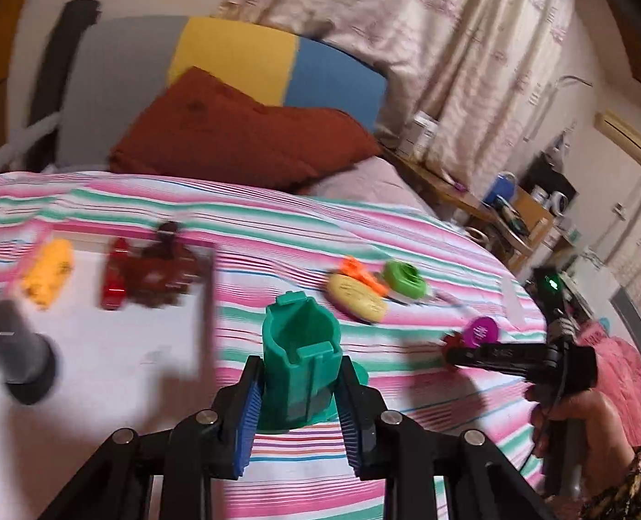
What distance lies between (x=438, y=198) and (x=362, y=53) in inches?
24.48

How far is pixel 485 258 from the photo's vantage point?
679 millimetres

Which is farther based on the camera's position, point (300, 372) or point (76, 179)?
point (76, 179)

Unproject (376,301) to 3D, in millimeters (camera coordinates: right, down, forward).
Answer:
(61, 45, 304)

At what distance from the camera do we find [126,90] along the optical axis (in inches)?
23.86

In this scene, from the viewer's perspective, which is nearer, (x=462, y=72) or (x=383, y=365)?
(x=383, y=365)

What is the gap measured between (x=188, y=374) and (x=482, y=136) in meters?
1.610

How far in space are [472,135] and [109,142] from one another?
1.512 m

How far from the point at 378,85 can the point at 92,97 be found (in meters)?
0.998

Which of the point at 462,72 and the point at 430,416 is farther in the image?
the point at 462,72

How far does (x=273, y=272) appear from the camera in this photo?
0.955 ft

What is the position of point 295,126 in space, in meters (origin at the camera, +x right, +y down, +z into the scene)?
(-0.045, -0.271, 0.525)

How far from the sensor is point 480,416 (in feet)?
0.824

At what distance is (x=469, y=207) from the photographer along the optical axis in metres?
1.073

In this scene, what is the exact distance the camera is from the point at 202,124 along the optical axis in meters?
0.440

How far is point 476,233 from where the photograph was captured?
109.1 cm

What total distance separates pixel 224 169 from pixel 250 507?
0.488 meters

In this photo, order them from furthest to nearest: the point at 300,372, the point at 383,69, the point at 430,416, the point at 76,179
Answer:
the point at 383,69
the point at 76,179
the point at 430,416
the point at 300,372

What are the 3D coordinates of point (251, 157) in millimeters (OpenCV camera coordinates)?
(-122, -190, 483)

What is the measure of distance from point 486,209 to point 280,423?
1.494m

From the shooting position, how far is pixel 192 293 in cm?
23.1

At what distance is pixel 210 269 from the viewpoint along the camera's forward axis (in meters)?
0.249

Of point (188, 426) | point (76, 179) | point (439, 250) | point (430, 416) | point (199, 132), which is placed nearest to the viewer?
point (188, 426)
